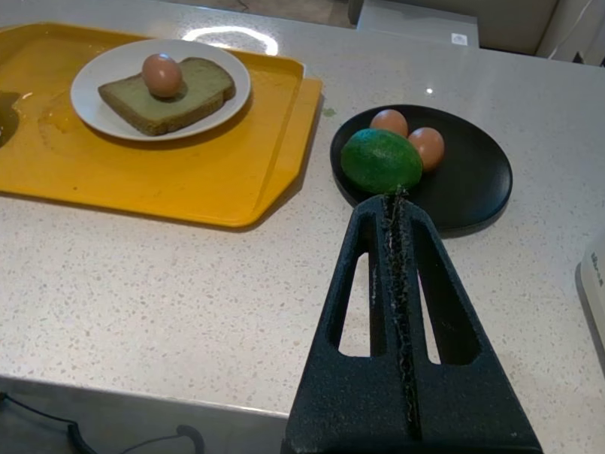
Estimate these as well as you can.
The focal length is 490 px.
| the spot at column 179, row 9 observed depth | 29 in |
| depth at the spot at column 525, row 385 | 15 in |
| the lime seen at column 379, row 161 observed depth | 18 in |
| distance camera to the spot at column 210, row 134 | 22 in |
